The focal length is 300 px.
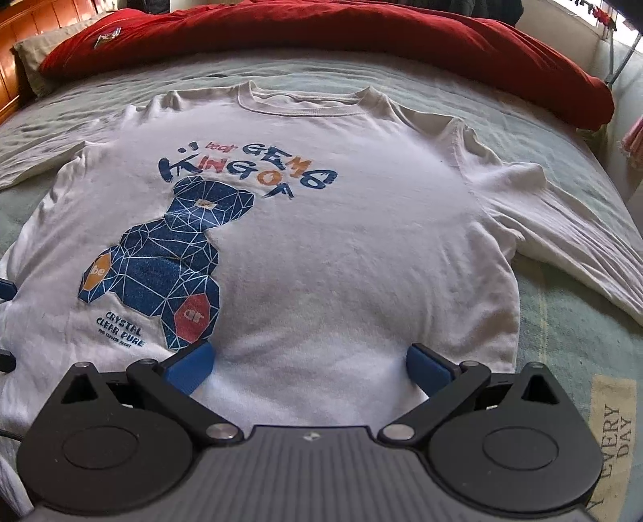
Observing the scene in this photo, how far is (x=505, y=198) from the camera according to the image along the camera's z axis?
20.9 centimetres

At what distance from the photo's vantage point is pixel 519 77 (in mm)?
395

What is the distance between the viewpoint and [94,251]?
17.0 centimetres

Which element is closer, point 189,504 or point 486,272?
point 189,504

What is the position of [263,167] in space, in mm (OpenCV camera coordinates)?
(-36, -82, 212)

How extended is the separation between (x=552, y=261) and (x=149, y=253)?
28.1cm

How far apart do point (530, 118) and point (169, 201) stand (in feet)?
1.841

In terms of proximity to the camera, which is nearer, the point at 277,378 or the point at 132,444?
the point at 132,444

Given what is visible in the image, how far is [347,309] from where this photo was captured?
15.1 centimetres

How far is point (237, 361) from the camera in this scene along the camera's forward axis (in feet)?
0.441

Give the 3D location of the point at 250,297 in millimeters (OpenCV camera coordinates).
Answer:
(-31, 11, 153)

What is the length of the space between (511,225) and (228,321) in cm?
20.0

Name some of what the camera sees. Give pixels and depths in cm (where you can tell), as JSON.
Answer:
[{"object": "red blanket", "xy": [321, 36], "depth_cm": 45.5}, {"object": "white long-sleeved shirt", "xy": [342, 249], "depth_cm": 17.1}, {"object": "pale green checked bed cover", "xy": [570, 329]}]

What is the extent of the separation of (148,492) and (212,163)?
0.741 ft

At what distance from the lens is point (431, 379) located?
10.4 cm

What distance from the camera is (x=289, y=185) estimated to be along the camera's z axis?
200 mm

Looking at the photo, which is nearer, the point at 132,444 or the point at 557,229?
the point at 132,444

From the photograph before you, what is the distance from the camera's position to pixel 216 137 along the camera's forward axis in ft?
0.796
